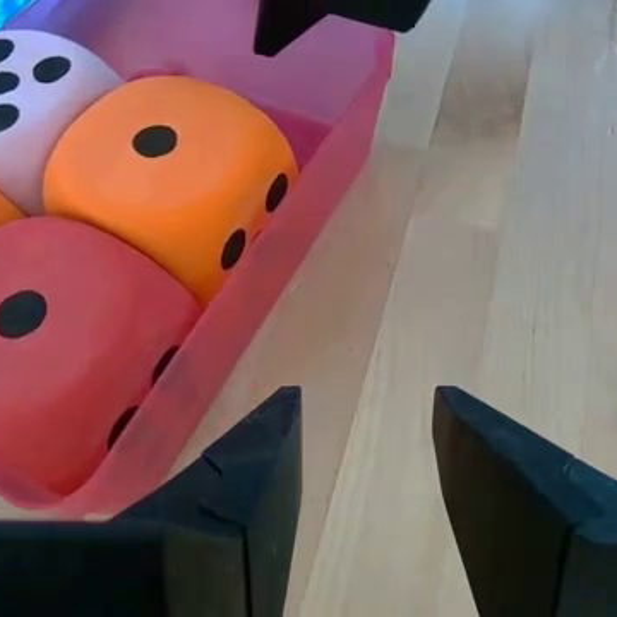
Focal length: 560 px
Q: If the red die at [48, 323] were exchanged with the orange die at [170, 168], would the red die at [48, 323] have to travel rightward in the camera's view?
A: yes
Q: Turn the image a quarter turn anticlockwise: which of the orange die at [170, 168] or the red die at [48, 323] is then nearer the left-hand edge?
A: the orange die
Q: Numbering the items starting from the image's right edge, which gets number 1, the red die at [48, 323] or the orange die at [170, 168]?
A: the orange die
Q: If this picture were rotated 90 degrees clockwise, which of the red die at [48, 323] or the orange die at [170, 168] would be further left?
A: the red die
